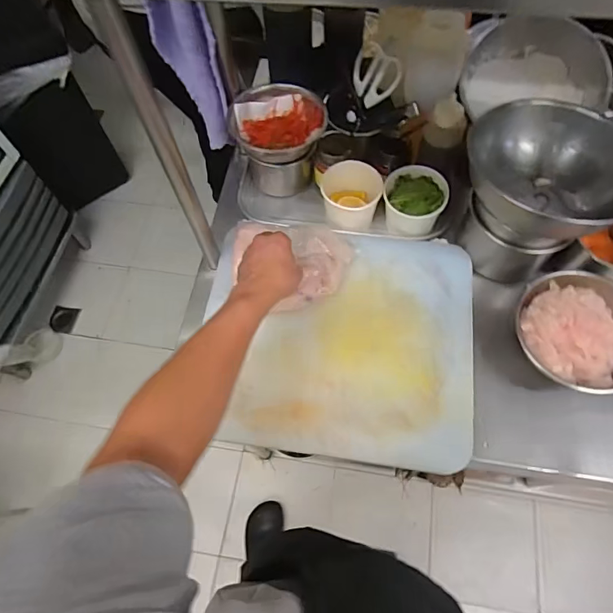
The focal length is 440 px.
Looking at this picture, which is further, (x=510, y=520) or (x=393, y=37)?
(x=510, y=520)

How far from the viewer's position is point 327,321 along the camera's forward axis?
639mm

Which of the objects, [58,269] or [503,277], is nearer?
[503,277]

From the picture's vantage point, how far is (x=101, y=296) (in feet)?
5.348

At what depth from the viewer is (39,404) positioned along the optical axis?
151.2cm

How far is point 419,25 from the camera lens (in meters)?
0.590

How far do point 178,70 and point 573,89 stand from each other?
2.060ft

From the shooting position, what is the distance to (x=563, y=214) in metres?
0.596

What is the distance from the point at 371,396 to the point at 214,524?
3.038ft

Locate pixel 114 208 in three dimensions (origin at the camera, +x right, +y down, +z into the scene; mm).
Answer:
(-733, -372, 1691)

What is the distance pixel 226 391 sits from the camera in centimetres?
43.1

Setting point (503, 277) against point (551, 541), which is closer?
point (503, 277)

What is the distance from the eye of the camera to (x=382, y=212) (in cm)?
72.7

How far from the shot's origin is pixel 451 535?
4.084ft

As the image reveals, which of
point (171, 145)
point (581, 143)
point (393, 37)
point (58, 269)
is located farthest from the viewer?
point (58, 269)

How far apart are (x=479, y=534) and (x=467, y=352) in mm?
894

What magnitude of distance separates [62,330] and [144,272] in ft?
1.169

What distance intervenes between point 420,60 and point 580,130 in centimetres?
23.3

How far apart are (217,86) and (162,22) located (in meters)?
0.119

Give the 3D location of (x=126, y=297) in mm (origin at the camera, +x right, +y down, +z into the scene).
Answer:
(-672, -33, 1642)

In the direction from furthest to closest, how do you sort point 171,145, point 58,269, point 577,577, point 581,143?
point 58,269 > point 577,577 > point 581,143 > point 171,145

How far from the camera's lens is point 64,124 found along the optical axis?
1.481m

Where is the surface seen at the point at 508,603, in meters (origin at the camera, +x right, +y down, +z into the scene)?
(0.565, 0.832, 1.219)
